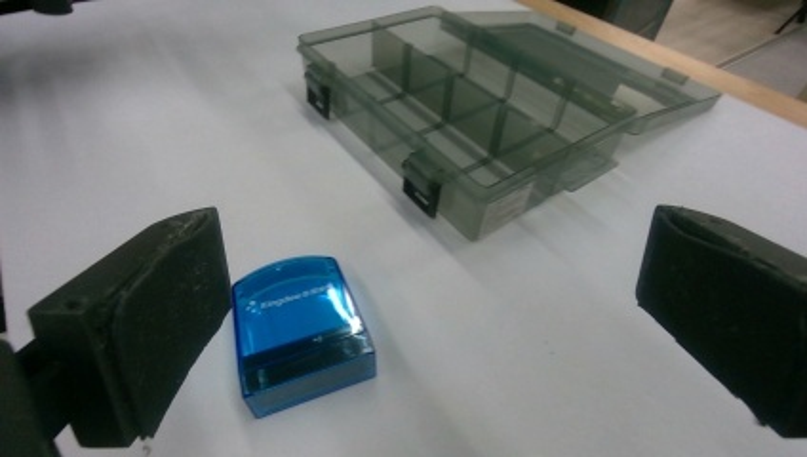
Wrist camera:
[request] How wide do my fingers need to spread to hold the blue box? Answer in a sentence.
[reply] The real-world width of the blue box is close to 4.8 centimetres.
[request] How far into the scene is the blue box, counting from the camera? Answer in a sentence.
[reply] The z-distance from the camera to the blue box is 16.2 centimetres.
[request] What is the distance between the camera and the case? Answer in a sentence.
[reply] The range from the camera to the case is 26.8 centimetres.
